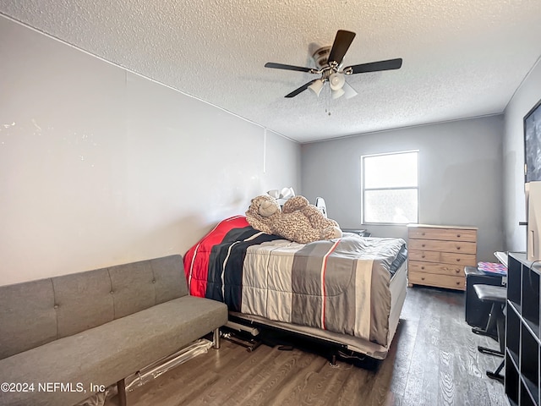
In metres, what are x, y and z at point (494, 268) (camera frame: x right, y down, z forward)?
(2.35, 0.69, 2.73)

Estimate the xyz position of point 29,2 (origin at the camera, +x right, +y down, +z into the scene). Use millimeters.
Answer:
(-1425, -1180, 1531)

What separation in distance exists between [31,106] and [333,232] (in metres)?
2.63

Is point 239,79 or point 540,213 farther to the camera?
point 239,79

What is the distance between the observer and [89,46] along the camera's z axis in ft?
6.46

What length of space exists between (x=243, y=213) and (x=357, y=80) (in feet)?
7.06

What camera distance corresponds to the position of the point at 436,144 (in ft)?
13.1

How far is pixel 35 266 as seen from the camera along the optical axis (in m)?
1.76

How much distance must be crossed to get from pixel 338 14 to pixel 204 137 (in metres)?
1.93

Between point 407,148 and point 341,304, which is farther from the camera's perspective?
point 407,148

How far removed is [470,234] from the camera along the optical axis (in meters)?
3.49

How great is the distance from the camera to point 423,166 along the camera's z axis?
4.10 m

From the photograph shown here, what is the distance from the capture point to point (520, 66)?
226cm

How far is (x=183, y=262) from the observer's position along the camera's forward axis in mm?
2771

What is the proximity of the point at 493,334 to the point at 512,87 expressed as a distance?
2481 millimetres

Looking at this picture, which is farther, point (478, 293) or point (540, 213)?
point (478, 293)

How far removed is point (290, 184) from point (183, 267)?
2.84 metres

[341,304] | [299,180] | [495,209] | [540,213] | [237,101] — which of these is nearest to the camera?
[540,213]

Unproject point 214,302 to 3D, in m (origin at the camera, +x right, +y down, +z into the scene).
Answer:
(-0.49, 0.87, 2.27)

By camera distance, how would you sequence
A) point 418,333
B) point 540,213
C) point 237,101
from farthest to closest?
point 237,101 → point 418,333 → point 540,213

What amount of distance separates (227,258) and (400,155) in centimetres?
348

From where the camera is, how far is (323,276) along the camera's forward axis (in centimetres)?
197

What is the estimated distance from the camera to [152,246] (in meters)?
2.51
